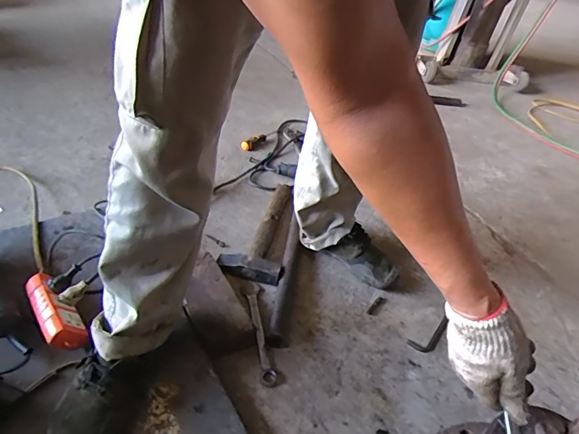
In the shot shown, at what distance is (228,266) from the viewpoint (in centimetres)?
84.9

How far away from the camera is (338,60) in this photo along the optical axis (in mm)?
250

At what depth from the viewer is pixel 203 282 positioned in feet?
2.637

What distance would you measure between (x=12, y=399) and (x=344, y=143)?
0.611 m

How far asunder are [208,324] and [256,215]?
14.64 inches

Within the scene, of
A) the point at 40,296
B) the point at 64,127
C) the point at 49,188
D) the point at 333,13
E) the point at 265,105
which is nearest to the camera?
the point at 333,13

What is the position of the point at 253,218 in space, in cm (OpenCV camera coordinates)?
(-9.2, 0.3, 103.1)

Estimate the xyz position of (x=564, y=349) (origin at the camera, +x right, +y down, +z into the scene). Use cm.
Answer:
(56.3, 27.1, 83.7)

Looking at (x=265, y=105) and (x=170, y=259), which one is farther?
(x=265, y=105)

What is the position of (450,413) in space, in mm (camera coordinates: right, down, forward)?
(283, 345, 718)

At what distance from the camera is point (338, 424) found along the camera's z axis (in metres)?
0.671

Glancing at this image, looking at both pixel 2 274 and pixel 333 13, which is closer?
pixel 333 13

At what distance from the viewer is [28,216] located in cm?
91.7

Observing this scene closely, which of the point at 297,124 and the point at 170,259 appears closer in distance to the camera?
the point at 170,259

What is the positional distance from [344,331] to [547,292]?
1.674ft

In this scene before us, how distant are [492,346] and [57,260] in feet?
2.568

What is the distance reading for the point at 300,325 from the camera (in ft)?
2.613

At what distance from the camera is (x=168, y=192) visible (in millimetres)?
471

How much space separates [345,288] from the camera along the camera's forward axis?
35.18 inches

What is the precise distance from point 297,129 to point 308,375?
863mm

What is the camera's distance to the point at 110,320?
1.939ft

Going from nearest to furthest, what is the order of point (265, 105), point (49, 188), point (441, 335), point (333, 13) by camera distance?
1. point (333, 13)
2. point (441, 335)
3. point (49, 188)
4. point (265, 105)

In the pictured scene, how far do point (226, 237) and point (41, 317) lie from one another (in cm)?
41.5
